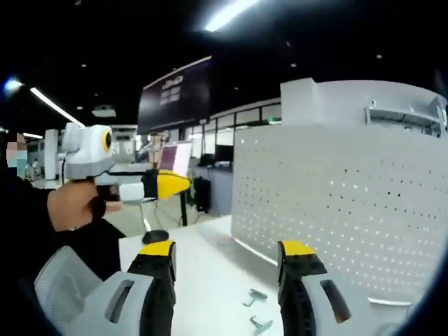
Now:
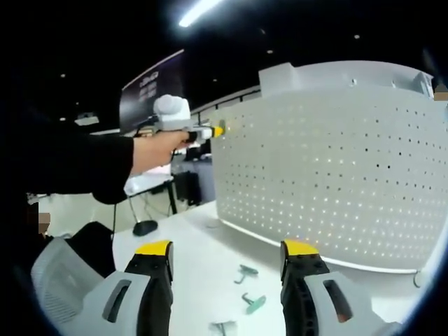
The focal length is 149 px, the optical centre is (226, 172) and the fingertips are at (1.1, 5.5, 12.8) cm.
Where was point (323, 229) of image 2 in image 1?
[329, 250]
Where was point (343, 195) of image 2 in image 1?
[352, 219]
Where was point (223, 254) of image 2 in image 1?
[234, 275]
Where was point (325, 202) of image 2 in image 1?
[334, 224]
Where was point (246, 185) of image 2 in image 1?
[260, 204]
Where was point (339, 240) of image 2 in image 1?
[343, 261]
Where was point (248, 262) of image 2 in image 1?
[258, 286]
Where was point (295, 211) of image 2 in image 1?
[304, 230]
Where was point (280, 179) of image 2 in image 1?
[292, 199]
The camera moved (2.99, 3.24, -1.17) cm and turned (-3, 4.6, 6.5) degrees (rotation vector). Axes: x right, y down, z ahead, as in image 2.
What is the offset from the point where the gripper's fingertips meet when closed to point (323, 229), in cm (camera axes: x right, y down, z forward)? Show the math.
Match in image 1: (329, 250)
Lens distortion: too large to triangulate
Depth ≈ 25.0 cm
Right of the camera ≈ 20.6 cm
Down from the camera ≈ 12.2 cm
From the fingertips = (right, down, depth) - fingertips = (20.6, 12.2, 25.0) - (1.1, 5.5, 12.8) = (19.5, 6.7, 12.2) cm
Would closing now pinch that exact spot? no
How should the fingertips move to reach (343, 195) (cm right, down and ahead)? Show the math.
Match in image 1: (352, 219)
Lens distortion: too large to triangulate
Depth ≈ 21.2 cm
Right of the camera ≈ 22.0 cm
Down from the camera ≈ 4.3 cm
From the fingertips = (right, down, depth) - fingertips = (22.0, 4.3, 21.2) - (1.1, 5.5, 12.8) = (20.9, -1.2, 8.4) cm
Would closing now pinch that exact spot? no
